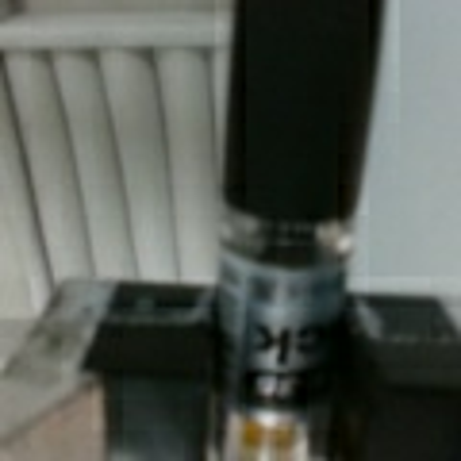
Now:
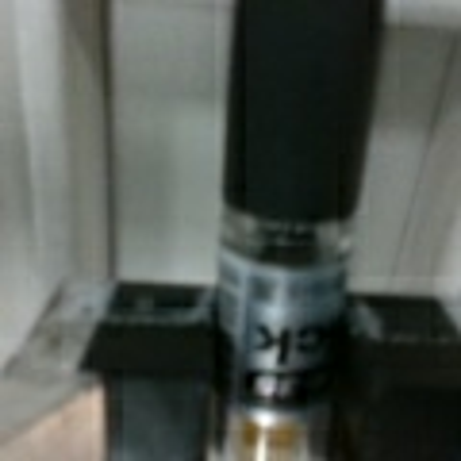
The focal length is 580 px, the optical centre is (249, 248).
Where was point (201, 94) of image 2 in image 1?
out of view
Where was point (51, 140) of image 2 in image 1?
out of view
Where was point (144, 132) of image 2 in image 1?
out of view
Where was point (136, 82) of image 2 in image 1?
out of view
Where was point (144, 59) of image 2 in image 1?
out of view
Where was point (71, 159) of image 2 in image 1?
out of view
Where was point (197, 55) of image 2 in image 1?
out of view
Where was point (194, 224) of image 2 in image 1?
out of view
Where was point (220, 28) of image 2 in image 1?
out of view
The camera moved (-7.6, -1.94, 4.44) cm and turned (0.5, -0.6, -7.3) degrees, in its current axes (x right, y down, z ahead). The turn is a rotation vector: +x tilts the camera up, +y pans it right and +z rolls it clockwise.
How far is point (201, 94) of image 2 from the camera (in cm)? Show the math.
Same point in image 1: out of view, so can't triangulate
Depth by eye ≈ 8.9 cm
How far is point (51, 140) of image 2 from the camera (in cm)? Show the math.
Same point in image 1: out of view, so can't triangulate
Depth by eye ≈ 7.7 cm
